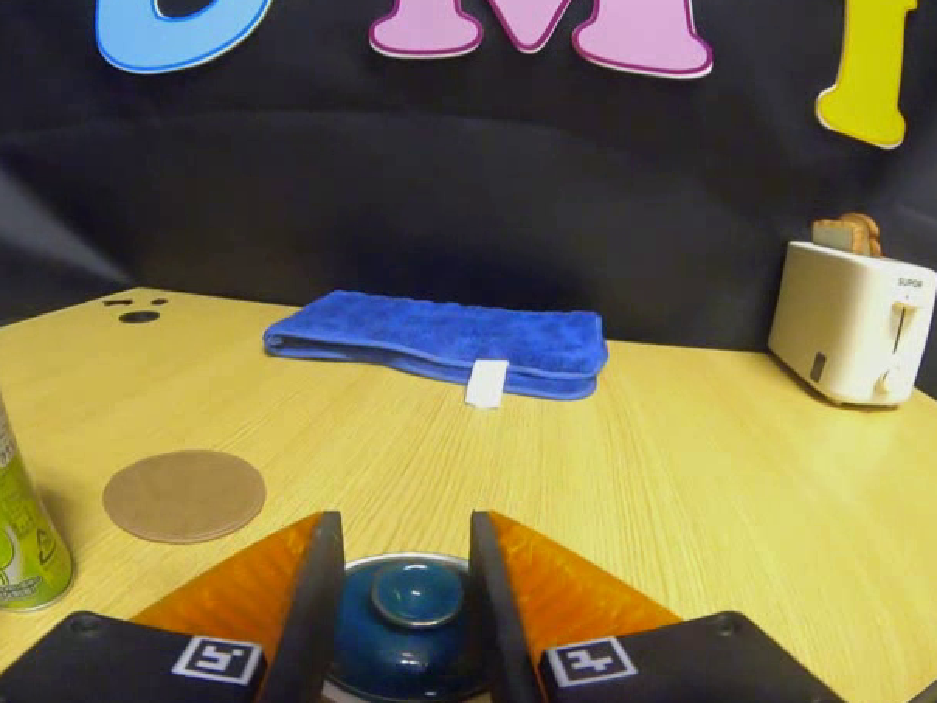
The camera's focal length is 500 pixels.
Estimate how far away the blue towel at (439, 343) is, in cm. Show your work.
True size ≈ 35.3 cm
Endpoints: (269, 328), (605, 358)
Size in pixels = √((605 − 269)² + (358 − 328)²) = 337 px
Distance = focal length × true size / size in pixels = 500 × 35.3 / 337 = 52.4 cm
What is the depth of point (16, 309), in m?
0.68
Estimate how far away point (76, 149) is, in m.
0.64
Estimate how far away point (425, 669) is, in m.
0.10
